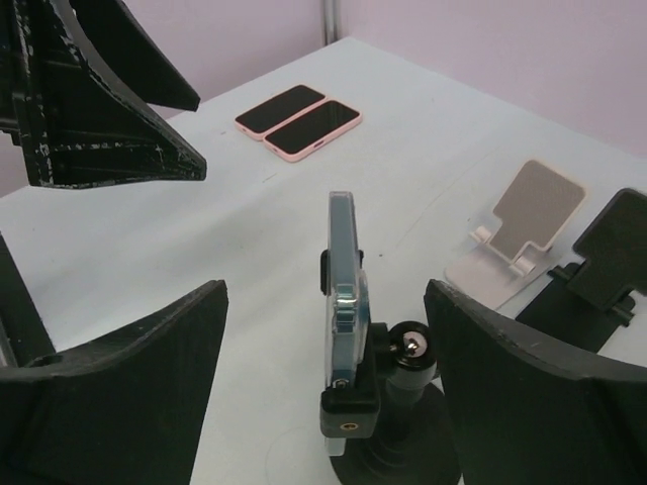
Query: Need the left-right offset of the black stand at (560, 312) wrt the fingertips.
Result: 229 mm to the right
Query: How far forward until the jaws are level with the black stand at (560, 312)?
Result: About 110 mm
